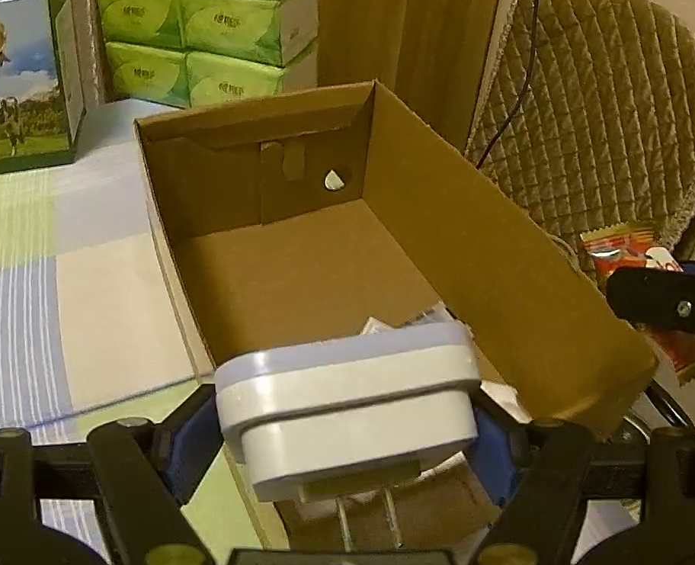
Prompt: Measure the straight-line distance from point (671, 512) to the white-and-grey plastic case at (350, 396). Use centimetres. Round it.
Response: 7

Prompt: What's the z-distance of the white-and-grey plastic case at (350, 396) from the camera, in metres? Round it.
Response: 0.12

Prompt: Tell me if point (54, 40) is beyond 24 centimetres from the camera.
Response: Yes

